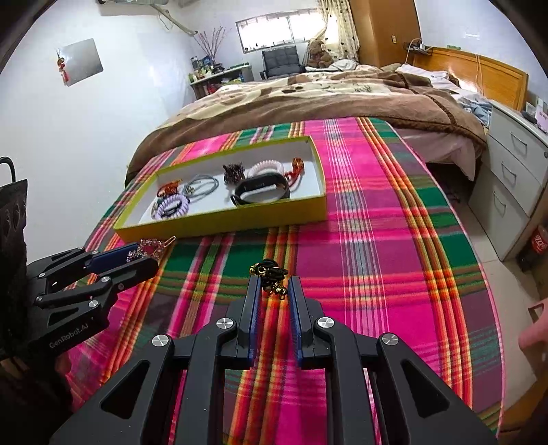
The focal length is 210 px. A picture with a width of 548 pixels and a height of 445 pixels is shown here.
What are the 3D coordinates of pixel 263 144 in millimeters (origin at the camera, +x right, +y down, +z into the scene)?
(-13, -129, 302)

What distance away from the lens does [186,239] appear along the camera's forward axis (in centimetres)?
23.5

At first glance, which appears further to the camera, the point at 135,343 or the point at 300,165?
the point at 300,165

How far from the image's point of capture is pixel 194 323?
15.9 cm

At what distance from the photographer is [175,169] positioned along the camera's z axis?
334mm

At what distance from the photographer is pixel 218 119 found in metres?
0.773

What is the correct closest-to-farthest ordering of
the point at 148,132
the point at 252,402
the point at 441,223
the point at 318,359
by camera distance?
the point at 318,359 → the point at 252,402 → the point at 441,223 → the point at 148,132

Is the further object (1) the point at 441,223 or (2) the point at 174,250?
(2) the point at 174,250

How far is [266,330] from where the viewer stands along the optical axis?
145 millimetres

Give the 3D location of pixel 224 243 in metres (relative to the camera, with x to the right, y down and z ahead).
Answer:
(-0.051, 0.014, 0.218)

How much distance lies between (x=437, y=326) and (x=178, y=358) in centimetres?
16.7

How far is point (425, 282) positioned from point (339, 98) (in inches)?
33.90

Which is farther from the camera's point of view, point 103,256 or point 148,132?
point 148,132

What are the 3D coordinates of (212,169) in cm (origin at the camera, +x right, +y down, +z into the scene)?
(-9.9, -9.9, 32.9)

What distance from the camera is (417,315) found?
0.398 feet

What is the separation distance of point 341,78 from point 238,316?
1.482 m

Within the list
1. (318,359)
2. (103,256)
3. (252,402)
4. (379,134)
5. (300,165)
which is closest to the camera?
(318,359)

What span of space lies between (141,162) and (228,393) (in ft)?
3.276

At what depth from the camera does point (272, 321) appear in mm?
149

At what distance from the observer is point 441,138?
21.31 inches

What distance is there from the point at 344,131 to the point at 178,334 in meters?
0.404

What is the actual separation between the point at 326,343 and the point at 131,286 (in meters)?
0.141

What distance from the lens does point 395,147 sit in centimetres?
28.2
